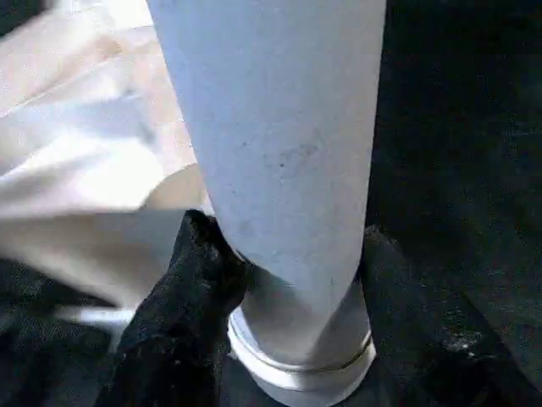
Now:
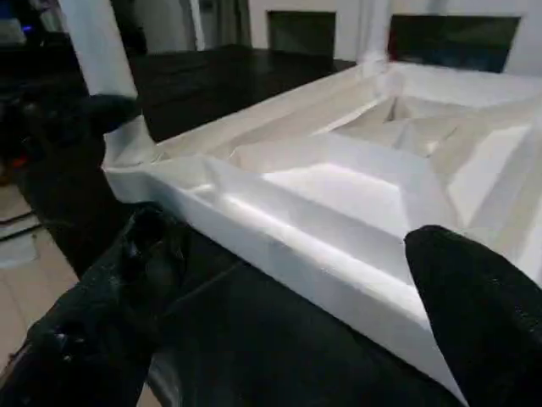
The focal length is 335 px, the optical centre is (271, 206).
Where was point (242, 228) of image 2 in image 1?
out of view
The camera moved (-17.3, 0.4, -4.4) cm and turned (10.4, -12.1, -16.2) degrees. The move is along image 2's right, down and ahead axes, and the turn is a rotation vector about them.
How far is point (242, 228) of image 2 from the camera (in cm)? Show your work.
Match in image 1: out of view, so can't triangulate
Estimated depth ≈ 21.9 cm
